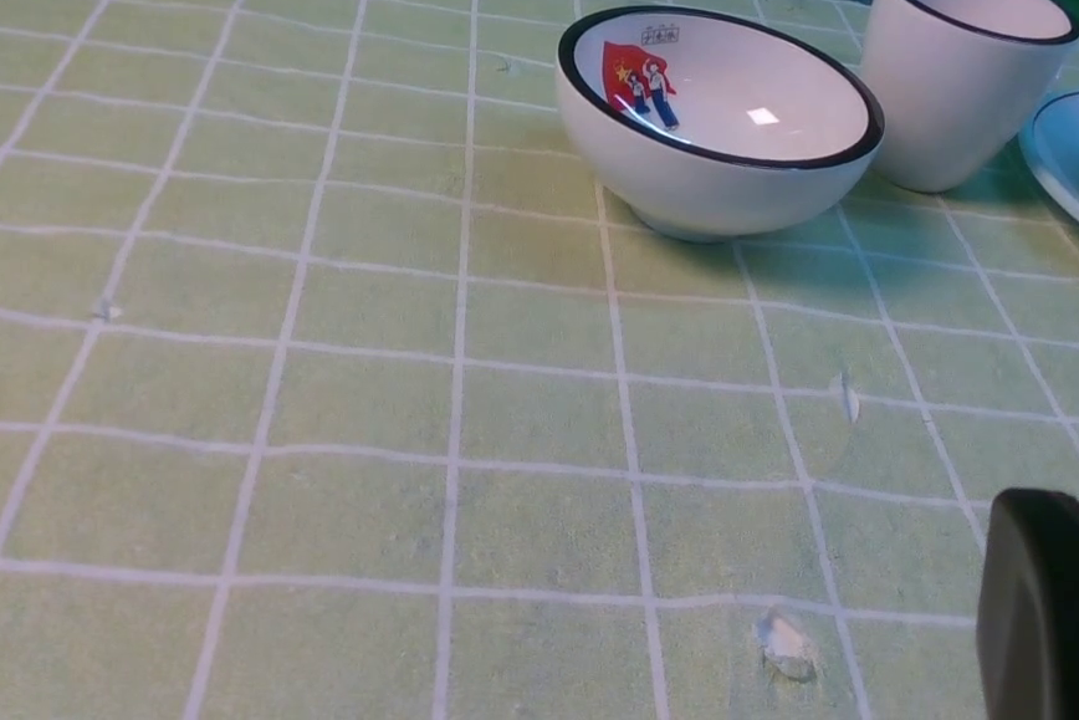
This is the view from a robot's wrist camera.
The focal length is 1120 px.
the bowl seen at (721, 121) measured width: 10.7 cm
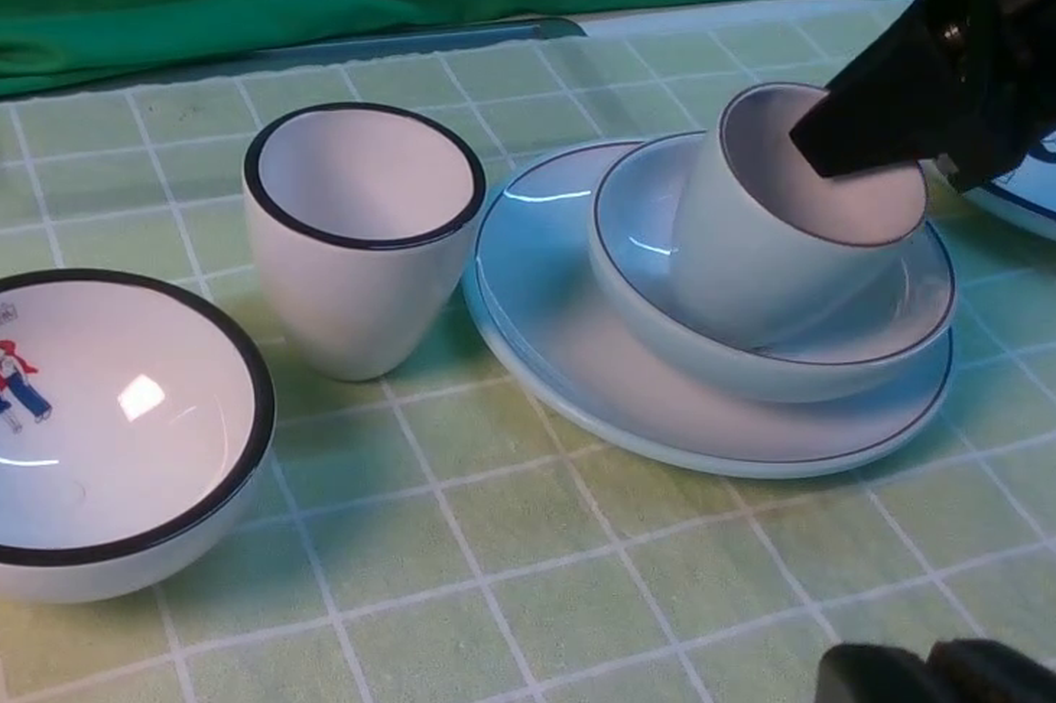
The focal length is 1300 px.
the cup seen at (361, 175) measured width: 6.9 cm
